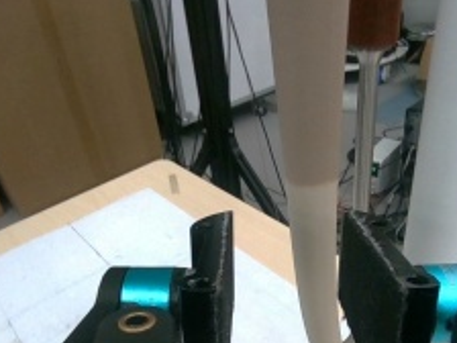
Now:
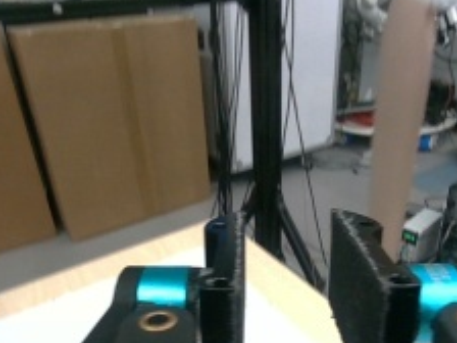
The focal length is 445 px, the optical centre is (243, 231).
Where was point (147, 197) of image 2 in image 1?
[96, 160]
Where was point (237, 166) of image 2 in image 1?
[187, 118]
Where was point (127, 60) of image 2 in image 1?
[49, 10]
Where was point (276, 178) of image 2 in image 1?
[227, 124]
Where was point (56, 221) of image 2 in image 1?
[0, 198]
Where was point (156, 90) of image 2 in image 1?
[87, 42]
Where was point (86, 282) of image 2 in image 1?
[17, 243]
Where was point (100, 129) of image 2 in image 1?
[32, 91]
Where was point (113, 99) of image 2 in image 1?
[40, 55]
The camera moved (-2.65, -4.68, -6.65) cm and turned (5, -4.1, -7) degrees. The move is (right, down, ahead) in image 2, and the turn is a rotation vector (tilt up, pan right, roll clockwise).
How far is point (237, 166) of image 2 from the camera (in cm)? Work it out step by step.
Match in image 1: (187, 118)
Lens distortion: small
Corrected for the turn = (187, 118) rotated by (-5, 4.1, 7) degrees = (231, 155)
Disparity in y = 155 − 166 = -11 px
Pixels from centre = 155 − 231 = -76 px
Depth = (focal length × move down − pixels from centre × move ahead) / disparity = (445 × (-4.68) − (-76) × (-6.65)) / (-11) = (-2082.6 − 505.4) / (-11) = -2588 / (-11) = 235.3 cm
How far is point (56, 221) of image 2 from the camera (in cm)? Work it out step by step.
Match in image 1: (0, 198)
Lens distortion: small
Corrected for the turn = (0, 198) rotated by (-5, 4.1, 7) degrees = (44, 211)
Disparity in x = 44 − 56 = -12 px
Pixels from centre = 44 − 243 = -199 px
Depth = (focal length × move right − pixels from centre × move ahead) / disparity = (445 × (-2.65) − (-199) × (-6.65)) / (-12) = (-1179.25 − 1323.35) / (-12) = -2502.6 / (-12) = 208.5 cm
